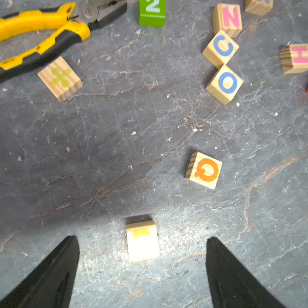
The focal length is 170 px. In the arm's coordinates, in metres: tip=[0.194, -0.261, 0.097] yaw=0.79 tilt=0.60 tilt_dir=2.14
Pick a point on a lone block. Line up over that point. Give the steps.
Lone block: at (142, 248)
Where the gripper would land: (127, 210)
Offset right in the image ≈ 0.013 m
Offset up in the image ≈ -0.030 m
Image right, in the arm's axes = (cos(yaw), sin(yaw)) = (cos(0.79), sin(0.79)) = (0.704, 0.710)
Image up, in the arm's axes = (-sin(yaw), cos(yaw)) = (-0.710, 0.704)
Move = offset right · image right + offset up · image up = 0.013 · (0.704, 0.710) + (-0.030) · (-0.710, 0.704) = (0.030, -0.012) m
Target = tip + move = (0.194, -0.261) + (0.030, -0.012) = (0.224, -0.273) m
Length of the move = √(0.030² + (-0.012)²) = 0.032 m
Already lined up (within 0.02 m)? 0.032 ≥ 0.02, so no
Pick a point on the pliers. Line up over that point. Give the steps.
Pliers: at (73, 31)
Where the gripper would land: (127, 210)
Offset right in the image ≈ -0.059 m
Offset up in the image ≈ 0.171 m
Image right, in the arm's axes = (cos(yaw), sin(yaw)) = (cos(0.79), sin(0.79)) = (0.704, 0.710)
Image up, in the arm's axes = (-sin(yaw), cos(yaw)) = (-0.710, 0.704)
Move = offset right · image right + offset up · image up = -0.059 · (0.704, 0.710) + 0.171 · (-0.710, 0.704) = (-0.163, 0.078) m
Target = tip + move = (0.194, -0.261) + (-0.163, 0.078) = (0.031, -0.183) m
Length of the move = √((-0.163)² + 0.078²) = 0.181 m
Already lined up (within 0.02 m)? 0.181 ≥ 0.02, so no
